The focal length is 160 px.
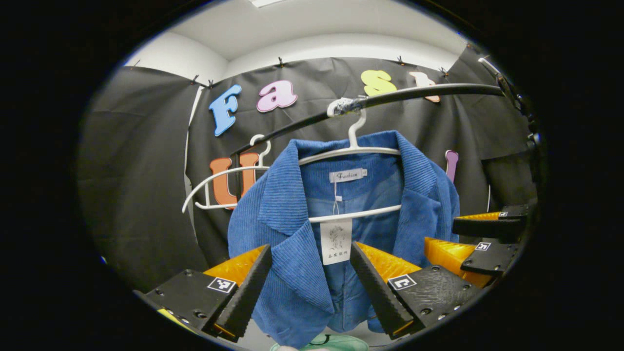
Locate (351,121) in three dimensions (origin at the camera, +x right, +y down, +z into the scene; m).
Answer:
(0.171, -0.272, 0.603)

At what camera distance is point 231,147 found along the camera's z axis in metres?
0.700

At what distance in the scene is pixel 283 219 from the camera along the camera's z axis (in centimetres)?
15.9

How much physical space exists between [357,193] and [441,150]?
0.622 m

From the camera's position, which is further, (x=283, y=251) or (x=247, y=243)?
(x=247, y=243)

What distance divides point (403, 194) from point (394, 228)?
6.1cm

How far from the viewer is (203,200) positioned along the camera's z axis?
68.3cm

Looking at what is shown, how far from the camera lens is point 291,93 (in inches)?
26.21

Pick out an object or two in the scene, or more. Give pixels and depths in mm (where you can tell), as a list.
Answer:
- empty white hanger [219, 180]
- blue corduroy jacket [288, 195]: 164 mm
- green hamper [332, 343]
- black rail [428, 90]

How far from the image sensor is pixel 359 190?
7.79 inches

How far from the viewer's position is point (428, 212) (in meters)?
0.164

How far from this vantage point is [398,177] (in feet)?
0.621

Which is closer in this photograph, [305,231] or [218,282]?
[218,282]

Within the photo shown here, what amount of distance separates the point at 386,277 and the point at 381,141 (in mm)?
182

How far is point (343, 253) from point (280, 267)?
0.100 meters

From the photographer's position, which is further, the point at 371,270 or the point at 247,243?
the point at 247,243

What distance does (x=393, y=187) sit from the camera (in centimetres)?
19.2

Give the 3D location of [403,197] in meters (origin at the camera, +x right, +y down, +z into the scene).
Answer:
(0.125, 0.029, 0.182)
